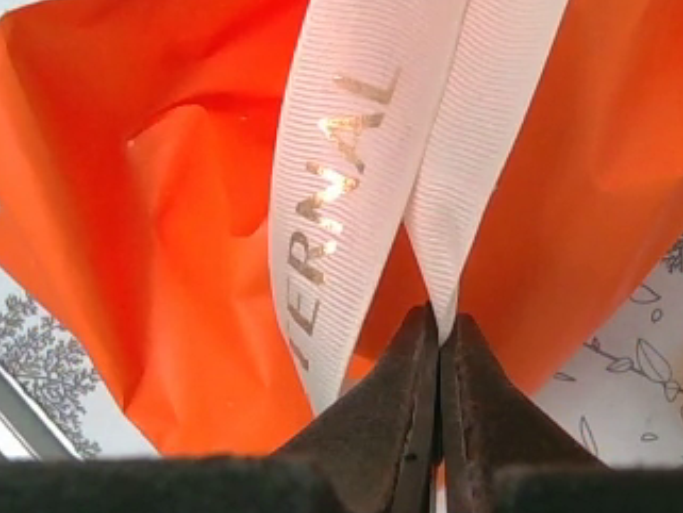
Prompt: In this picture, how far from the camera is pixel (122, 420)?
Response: Roughly 23.6 cm.

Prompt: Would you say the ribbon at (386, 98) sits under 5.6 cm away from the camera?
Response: no

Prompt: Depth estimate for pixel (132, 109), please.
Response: Looks like 16.8 cm.

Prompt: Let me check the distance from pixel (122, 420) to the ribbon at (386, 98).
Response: Roughly 14.4 cm in a straight line.

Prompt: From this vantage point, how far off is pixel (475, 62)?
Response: Roughly 12.1 cm from the viewpoint.

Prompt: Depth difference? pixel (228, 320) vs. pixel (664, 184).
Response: The gap is 3.0 cm.

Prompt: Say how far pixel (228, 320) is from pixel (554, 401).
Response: The distance is about 8.5 cm.

